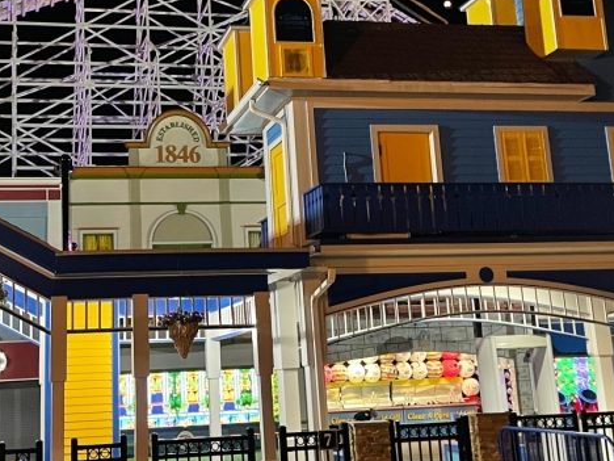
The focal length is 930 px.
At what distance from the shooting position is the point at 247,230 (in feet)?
78.6

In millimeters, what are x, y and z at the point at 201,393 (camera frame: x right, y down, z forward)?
(-2888, 4366, 25527)

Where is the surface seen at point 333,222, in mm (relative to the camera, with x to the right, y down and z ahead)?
(405, -137, 14750)

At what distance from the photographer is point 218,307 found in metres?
14.0

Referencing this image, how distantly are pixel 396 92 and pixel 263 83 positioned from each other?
2.40 m

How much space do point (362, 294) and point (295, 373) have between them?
5.26 ft

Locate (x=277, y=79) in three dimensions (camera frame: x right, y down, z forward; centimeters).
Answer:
(-50, -256, 1562)

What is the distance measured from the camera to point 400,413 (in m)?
21.2

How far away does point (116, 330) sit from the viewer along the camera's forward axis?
40.7 ft

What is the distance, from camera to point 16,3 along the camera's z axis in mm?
29681

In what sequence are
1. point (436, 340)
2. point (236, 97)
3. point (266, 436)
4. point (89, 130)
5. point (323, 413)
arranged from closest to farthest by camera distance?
point (266, 436)
point (323, 413)
point (236, 97)
point (436, 340)
point (89, 130)

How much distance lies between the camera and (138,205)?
23.7 m

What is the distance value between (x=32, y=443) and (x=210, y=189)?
27.2 ft

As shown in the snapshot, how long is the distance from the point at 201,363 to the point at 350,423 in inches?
554

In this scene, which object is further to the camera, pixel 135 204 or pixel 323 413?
pixel 135 204

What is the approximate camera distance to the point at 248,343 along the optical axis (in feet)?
88.9

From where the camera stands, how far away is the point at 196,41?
3093 cm

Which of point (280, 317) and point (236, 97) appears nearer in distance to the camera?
point (280, 317)

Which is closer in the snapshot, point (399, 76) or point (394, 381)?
point (399, 76)

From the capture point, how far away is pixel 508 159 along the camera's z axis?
16980 mm

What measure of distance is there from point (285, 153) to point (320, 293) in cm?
322

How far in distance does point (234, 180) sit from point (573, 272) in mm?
10557

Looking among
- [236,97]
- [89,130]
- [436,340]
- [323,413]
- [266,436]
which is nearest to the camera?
[266,436]
